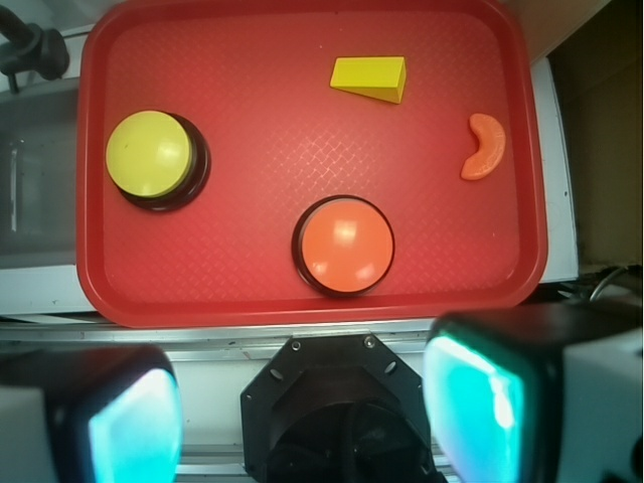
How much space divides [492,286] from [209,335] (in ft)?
0.822

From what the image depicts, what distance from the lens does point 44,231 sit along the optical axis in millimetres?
293

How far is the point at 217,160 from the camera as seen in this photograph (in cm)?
29.2

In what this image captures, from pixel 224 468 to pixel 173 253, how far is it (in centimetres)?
18.9

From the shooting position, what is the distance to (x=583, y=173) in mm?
292

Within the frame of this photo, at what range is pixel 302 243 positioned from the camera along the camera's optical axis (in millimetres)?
259

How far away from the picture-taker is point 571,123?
298 millimetres

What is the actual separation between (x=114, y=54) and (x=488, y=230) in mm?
385

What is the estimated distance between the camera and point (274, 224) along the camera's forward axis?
289 millimetres

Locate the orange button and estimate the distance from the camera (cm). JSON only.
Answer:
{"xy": [344, 245], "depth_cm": 25.5}

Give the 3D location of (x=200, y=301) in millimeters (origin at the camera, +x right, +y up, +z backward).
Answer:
(-90, -47, -284)

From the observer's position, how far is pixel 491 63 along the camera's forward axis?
30.2 centimetres

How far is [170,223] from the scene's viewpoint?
0.944 feet

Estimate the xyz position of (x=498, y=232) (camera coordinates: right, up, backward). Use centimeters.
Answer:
(17.3, 1.2, -29.2)

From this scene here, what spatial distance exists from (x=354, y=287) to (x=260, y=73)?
0.686 ft

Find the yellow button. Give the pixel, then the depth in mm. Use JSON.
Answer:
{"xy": [151, 155], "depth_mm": 255}
